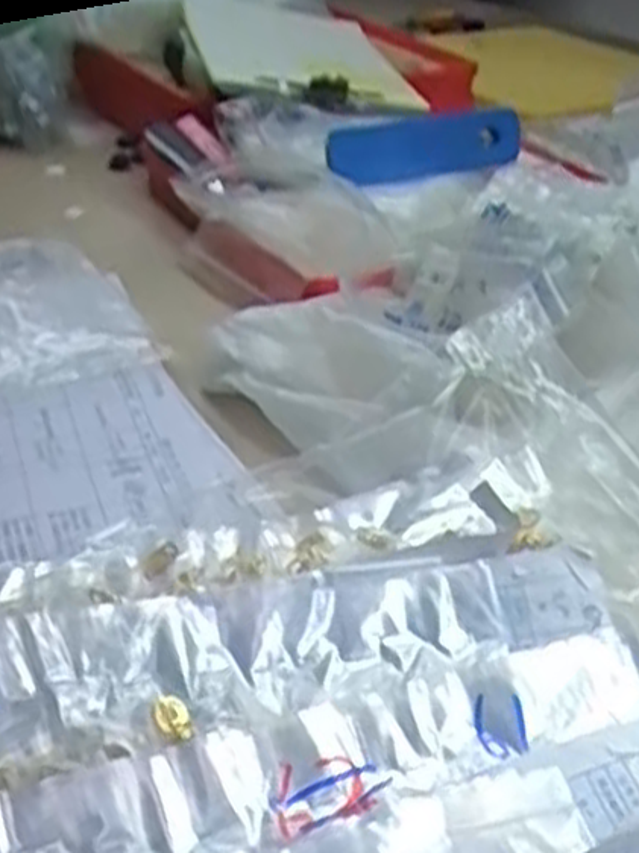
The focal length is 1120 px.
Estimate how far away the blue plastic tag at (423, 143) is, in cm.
71.5
